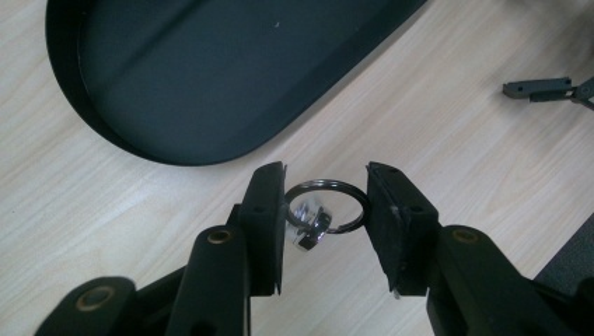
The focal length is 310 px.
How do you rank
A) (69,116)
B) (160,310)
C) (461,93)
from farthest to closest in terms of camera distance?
(461,93) → (69,116) → (160,310)

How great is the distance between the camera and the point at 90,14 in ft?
0.65

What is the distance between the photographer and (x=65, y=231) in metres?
0.20

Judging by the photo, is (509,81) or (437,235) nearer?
(437,235)

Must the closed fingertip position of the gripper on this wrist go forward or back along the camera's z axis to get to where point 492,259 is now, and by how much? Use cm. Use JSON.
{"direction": "back", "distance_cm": 5.1}

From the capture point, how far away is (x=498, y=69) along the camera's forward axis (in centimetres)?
24.9

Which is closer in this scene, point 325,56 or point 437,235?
point 437,235

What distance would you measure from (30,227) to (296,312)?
7.32 inches

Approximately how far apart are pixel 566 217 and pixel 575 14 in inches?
6.90

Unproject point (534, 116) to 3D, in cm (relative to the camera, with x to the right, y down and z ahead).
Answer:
(20.1, -4.4, 25.5)

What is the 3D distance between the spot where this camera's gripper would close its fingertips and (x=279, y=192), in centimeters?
3.0

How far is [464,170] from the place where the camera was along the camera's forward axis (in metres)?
0.24

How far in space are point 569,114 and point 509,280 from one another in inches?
11.48

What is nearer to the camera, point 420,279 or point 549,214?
point 420,279

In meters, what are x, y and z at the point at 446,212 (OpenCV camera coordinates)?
(0.119, 0.035, 0.243)

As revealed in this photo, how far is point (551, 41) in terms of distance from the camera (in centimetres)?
25.8

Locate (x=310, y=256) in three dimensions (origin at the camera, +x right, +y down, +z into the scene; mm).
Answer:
(10, 65, 224)

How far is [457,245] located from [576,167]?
0.29 meters

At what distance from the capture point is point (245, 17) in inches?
8.44

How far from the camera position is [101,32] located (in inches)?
7.82

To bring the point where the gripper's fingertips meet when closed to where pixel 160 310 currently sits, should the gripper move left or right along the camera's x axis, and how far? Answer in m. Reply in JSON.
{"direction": "left", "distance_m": 0.038}

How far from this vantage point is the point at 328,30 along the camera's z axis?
22.4 cm

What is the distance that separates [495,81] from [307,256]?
209 millimetres

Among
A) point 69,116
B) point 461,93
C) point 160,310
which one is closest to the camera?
point 160,310

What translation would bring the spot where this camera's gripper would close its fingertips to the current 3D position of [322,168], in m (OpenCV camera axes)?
(0.009, -0.007, 0.112)

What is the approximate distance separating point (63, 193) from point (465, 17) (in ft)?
1.06

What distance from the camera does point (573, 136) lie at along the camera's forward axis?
0.860ft
